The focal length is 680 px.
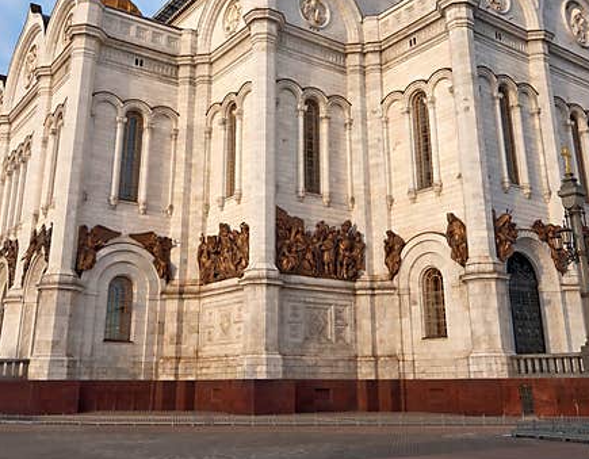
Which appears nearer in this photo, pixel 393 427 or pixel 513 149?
pixel 393 427

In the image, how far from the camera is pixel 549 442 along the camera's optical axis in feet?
39.0

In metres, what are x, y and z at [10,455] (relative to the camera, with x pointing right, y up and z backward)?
(-4.18, -3.28, -10.60)

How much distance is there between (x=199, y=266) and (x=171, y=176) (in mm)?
3351

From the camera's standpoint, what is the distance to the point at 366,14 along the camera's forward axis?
27.3 meters

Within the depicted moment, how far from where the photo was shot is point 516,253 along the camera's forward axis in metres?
20.7

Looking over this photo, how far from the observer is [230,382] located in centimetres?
1970

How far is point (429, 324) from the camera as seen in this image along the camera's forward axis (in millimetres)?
20757

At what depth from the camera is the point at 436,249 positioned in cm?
2064

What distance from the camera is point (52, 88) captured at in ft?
82.9

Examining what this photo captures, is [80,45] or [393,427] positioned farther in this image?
[80,45]

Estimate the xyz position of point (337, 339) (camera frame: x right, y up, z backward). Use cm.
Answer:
(132, -325, -2109)

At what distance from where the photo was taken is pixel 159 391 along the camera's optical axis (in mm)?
21184

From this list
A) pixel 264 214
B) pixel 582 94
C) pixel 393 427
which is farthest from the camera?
pixel 582 94

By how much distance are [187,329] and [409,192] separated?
325 inches

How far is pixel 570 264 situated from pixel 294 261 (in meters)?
8.29

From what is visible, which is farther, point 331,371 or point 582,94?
point 582,94

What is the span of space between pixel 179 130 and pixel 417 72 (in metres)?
8.59

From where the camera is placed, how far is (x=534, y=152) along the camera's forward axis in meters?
22.0

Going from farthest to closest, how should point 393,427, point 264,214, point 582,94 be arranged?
point 582,94
point 264,214
point 393,427

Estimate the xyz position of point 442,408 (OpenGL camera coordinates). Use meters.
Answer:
(4.08, -4.85, -19.37)

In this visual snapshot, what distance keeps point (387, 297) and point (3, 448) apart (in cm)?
1268

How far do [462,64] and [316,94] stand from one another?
17.0 ft
